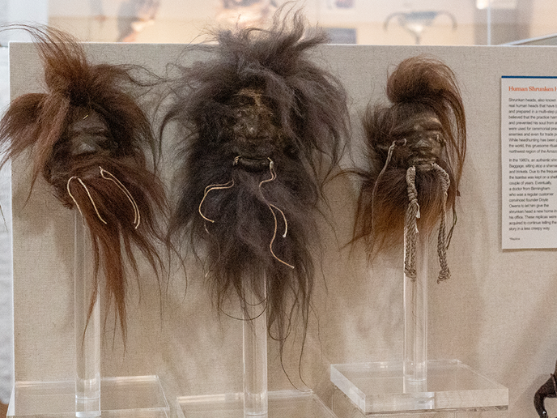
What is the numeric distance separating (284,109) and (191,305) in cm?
44

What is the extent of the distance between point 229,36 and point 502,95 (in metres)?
0.57

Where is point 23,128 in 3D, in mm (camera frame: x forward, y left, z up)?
(1091, 422, 133)

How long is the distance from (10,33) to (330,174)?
1496 mm

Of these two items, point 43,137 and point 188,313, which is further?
point 188,313

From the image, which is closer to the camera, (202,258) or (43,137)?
(43,137)

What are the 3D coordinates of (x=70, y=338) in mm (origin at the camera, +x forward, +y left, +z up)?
(1240, 391, -243)

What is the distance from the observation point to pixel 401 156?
3.72ft

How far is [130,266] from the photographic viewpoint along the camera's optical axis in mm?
1237

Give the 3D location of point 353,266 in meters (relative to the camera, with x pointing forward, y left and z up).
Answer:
(1.29, -0.15, -0.11)

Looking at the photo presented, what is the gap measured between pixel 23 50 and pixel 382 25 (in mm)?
1605

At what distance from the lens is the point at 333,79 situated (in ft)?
3.80

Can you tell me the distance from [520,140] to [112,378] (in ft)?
3.06

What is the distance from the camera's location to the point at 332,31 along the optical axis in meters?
2.46

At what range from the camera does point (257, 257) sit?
1.07 meters

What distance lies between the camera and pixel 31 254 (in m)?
1.23

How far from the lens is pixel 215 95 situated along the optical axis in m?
1.09

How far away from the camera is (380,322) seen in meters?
1.30

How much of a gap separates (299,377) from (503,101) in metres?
0.69

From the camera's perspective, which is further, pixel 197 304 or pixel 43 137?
pixel 197 304

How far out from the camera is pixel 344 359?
4.25 feet
